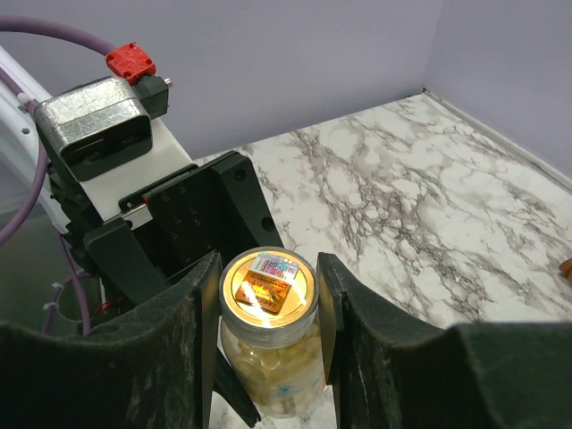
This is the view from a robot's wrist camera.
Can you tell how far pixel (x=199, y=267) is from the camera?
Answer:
That's 0.123 m.
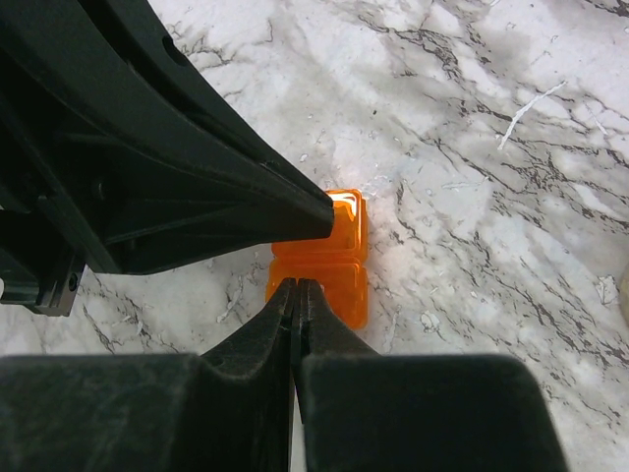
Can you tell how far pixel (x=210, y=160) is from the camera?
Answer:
That's 0.106 m.
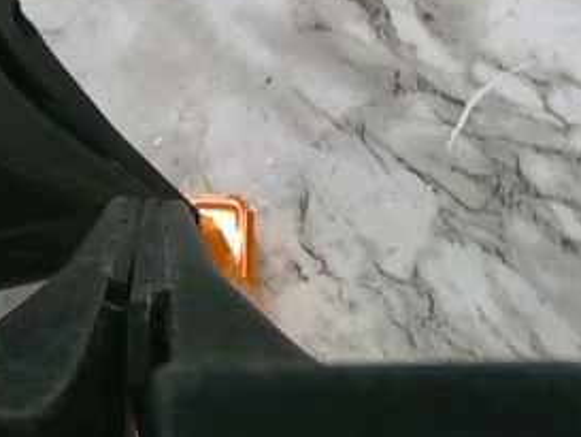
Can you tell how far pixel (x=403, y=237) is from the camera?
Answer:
That's 0.255 m.
